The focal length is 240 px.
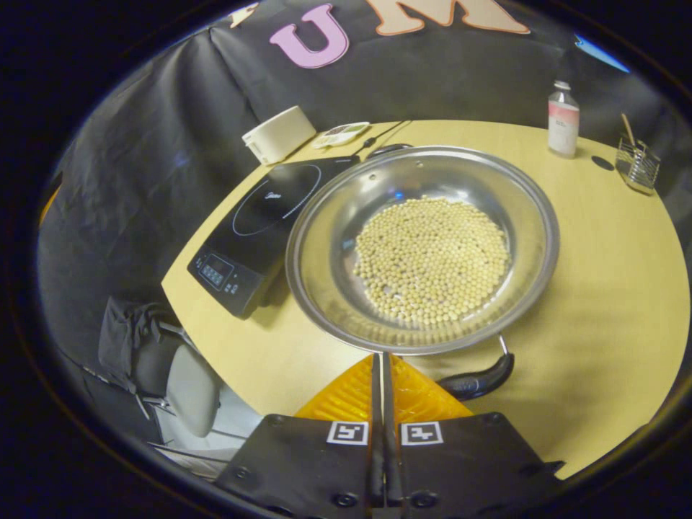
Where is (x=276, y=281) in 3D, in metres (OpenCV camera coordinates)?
(-0.105, 0.036, 0.335)

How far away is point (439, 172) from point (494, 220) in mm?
104

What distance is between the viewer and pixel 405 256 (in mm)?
264

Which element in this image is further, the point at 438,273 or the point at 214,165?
the point at 214,165

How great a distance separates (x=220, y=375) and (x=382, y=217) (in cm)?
36.7

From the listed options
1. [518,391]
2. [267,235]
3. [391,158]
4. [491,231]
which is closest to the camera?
[518,391]

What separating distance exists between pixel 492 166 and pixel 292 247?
0.857ft

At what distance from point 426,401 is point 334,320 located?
0.136m

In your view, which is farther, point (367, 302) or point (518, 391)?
point (367, 302)

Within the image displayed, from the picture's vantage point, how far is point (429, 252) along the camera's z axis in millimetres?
255

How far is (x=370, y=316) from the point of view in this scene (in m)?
0.231

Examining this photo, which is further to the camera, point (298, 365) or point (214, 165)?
point (214, 165)

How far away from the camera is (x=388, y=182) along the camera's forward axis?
0.984ft

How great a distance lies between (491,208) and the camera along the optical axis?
240mm

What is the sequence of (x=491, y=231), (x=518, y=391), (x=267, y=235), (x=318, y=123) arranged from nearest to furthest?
(x=518, y=391) < (x=491, y=231) < (x=267, y=235) < (x=318, y=123)

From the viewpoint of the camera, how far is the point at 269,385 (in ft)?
0.799

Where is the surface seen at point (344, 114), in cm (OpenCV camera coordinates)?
(-2.6, -51.7, 59.6)

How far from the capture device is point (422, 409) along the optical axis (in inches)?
2.99

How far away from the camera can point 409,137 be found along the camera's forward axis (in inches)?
18.53

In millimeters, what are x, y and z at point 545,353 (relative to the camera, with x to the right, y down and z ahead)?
(186, 104, 141)

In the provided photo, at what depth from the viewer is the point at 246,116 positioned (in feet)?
1.920

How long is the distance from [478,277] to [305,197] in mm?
280

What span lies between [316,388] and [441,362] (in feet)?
0.464
